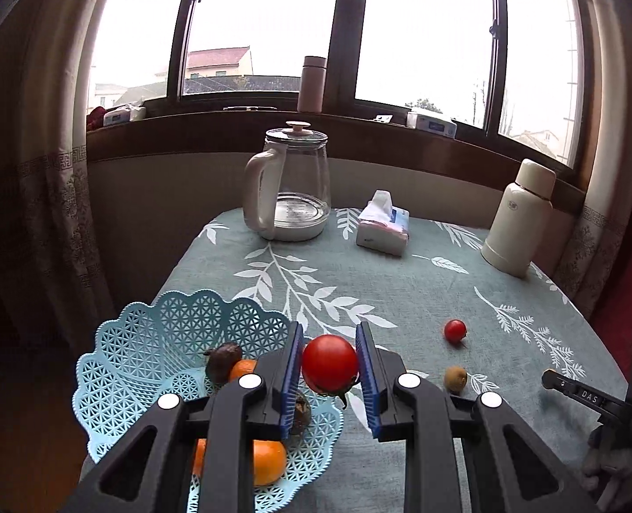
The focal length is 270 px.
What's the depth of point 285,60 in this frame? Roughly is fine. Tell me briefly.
Point 285,60 sits about 26 inches away.

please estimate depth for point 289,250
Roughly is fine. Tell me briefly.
It's about 18 inches away.

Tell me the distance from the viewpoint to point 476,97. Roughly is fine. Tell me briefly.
Around 28 inches.

